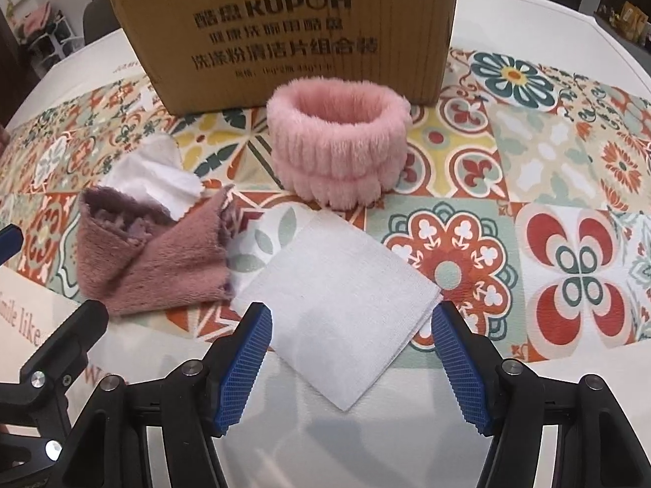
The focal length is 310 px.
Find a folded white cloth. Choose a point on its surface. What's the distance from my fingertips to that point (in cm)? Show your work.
Where the fingertips would meet: at (353, 310), depth ≈ 12.9 cm
Folded white cloth: at (341, 310), depth ≈ 14.7 cm
Ahead = object depth - fingertip depth = 14.7 - 12.9 = 1.8 cm
Right of the fingertips ≈ -0.6 cm
Down from the fingertips ≈ 0.5 cm
Distance = √(ahead² + right² + down²) = √(1.8² + (-0.6)² + 0.5²) = 2.0 cm
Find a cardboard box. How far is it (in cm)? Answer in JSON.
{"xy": [296, 9], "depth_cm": 14.7}
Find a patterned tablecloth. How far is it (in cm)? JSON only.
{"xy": [594, 242], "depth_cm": 15.8}
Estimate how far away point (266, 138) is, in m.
0.209
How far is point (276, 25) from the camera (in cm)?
15.7
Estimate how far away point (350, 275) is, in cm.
15.6
